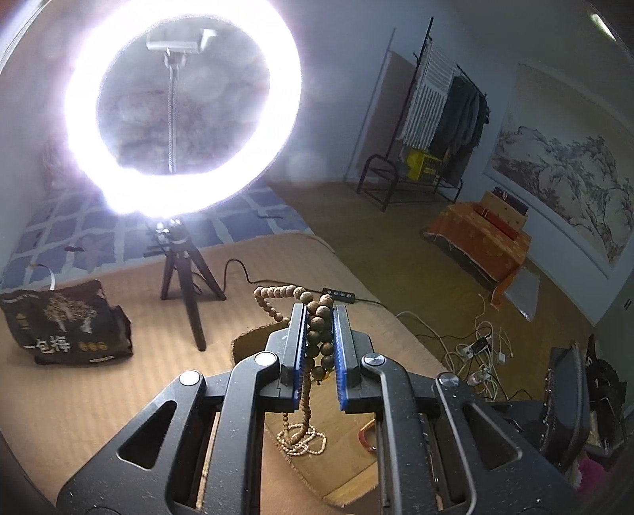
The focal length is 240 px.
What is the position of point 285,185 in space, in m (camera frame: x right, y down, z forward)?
(-0.242, -0.477, 1.774)

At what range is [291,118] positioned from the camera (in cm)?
23.0

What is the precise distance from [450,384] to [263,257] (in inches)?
20.29

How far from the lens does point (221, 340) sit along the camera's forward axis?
13.96 inches

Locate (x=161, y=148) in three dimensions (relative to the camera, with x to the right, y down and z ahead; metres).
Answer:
(-0.163, -0.105, 0.200)

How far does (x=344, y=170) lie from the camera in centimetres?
209.4

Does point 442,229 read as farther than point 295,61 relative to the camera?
Yes

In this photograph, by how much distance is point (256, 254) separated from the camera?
0.550 meters

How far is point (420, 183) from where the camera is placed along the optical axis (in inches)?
79.70

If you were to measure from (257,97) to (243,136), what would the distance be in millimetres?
44

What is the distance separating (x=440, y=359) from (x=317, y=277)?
0.651 metres

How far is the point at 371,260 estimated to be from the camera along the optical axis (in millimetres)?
1252

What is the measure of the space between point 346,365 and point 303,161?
6.197 ft

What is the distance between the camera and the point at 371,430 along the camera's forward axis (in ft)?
0.900

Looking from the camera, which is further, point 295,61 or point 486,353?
point 486,353

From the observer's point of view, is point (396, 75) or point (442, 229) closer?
point (442, 229)

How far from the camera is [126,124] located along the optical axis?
0.163 meters
